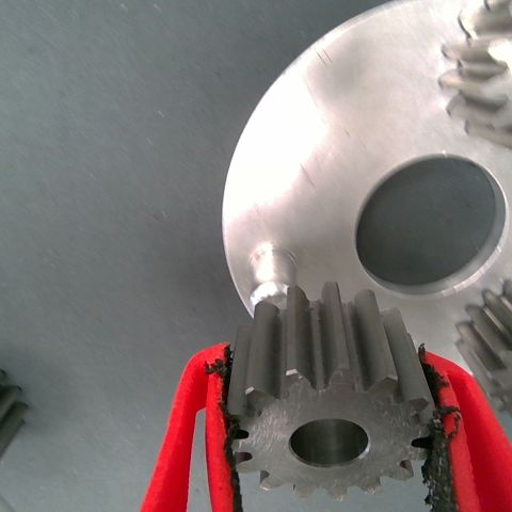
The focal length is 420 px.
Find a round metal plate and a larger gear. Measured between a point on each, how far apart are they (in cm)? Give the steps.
Round metal plate: pixel (354, 112), depth ≈ 11.9 cm
Larger gear: pixel (331, 397), depth ≈ 7.4 cm
Difference across the image ≈ 6.8 cm
Depth difference = 11.9 − 7.4 = 4.5 cm
Straight-line distance = √(difference across the image² + depth difference²) = √(6.8² + 4.5²) = 8.2 cm
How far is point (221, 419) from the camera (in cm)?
7.4
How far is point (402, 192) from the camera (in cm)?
14.1
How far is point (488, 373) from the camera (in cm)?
13.4
